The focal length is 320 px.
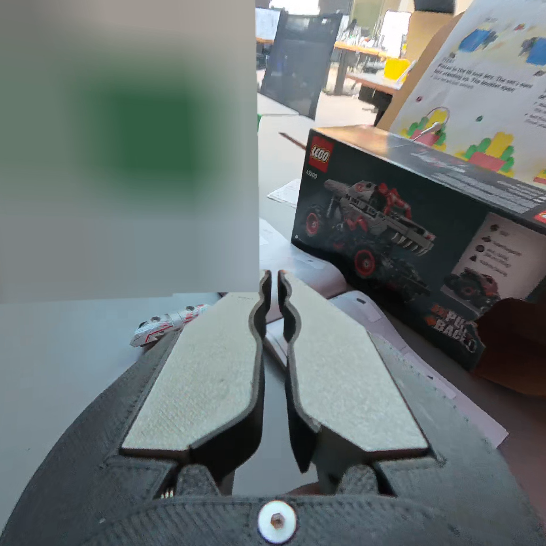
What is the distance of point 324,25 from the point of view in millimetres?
1533

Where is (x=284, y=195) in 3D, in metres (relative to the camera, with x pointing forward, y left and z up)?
(0.560, -0.020, 0.127)

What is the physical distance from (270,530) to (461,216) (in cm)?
27.3

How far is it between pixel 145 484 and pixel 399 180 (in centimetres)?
29.8

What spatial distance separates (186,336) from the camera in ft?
0.306

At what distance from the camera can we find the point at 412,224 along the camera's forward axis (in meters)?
0.293

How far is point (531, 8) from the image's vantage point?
1.232 ft

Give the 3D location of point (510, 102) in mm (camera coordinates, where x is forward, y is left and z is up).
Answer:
(368, -261, 183)

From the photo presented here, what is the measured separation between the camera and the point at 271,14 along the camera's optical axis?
3274 millimetres

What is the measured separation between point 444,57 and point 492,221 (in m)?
0.299

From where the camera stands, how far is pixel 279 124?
92.3 centimetres

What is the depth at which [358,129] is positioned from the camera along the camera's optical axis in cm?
38.4

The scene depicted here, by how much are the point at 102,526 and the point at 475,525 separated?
6.2 centimetres

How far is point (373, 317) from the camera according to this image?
1.036 feet

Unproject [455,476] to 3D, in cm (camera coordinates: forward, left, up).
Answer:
(5.6, -3.4, -3.9)

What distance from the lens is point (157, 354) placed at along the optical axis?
86 millimetres
